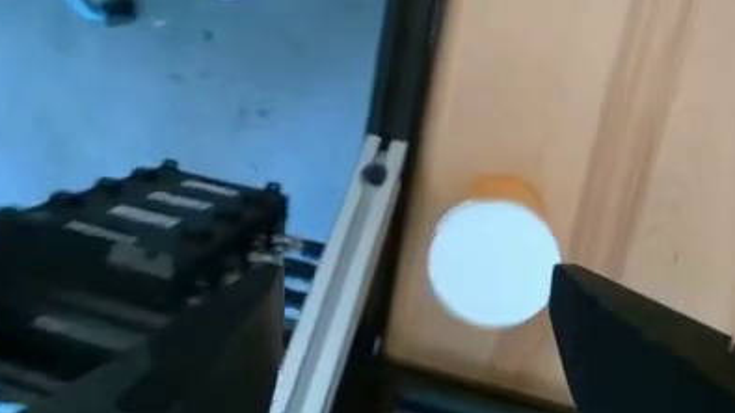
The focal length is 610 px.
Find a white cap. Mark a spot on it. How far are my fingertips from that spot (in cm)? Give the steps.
Where the fingertips would meet: at (431, 284), depth ≈ 10.9 cm
White cap: at (495, 259), depth ≈ 20.4 cm
Forward = object depth - fingertip depth = 20.4 - 10.9 = 9.5 cm
Right of the fingertips ≈ 3.1 cm
Down from the fingertips ≈ 0.8 cm
Straight-line distance = √(forward² + right² + down²) = √(9.5² + 3.1² + 0.8²) = 10.0 cm
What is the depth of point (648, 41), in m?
0.238
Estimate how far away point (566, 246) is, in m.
0.262
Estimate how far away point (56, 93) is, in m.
1.244
